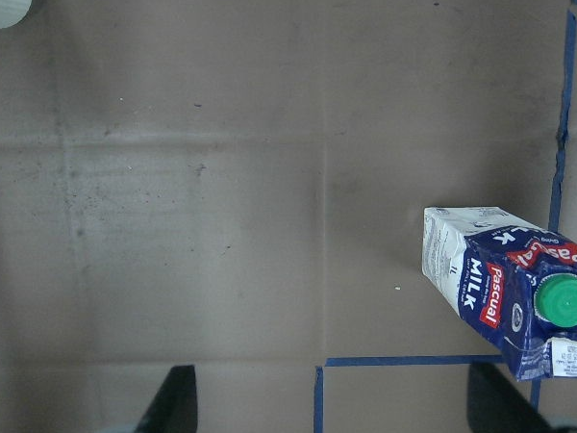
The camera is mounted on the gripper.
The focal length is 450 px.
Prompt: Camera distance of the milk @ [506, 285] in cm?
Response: 29.0

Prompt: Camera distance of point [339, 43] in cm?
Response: 41.3

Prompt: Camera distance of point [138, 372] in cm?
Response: 48.0

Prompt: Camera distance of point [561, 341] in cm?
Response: 27.4

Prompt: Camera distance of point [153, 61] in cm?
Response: 41.7

